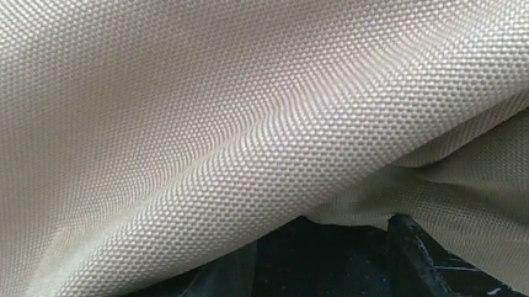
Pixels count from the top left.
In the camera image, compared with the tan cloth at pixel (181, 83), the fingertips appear lower.
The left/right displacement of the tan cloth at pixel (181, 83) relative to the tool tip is 1.2 inches left.
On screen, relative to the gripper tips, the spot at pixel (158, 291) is lower.
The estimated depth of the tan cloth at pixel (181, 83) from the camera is 4.1 inches.
